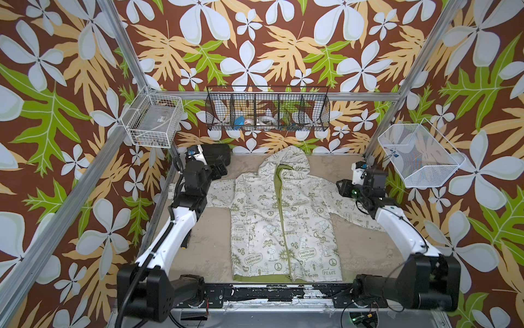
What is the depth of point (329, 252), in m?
0.860
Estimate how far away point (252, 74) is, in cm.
89.1
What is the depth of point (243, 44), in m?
0.797
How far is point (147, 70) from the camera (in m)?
0.881
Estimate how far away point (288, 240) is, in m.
0.893
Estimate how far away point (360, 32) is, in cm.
77.0
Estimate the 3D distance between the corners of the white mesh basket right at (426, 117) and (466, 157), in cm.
23.6
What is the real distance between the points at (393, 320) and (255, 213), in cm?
65.0
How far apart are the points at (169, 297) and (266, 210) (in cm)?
60.1
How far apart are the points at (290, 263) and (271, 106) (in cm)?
71.9
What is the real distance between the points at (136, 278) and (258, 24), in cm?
86.8
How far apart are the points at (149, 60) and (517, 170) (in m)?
1.273
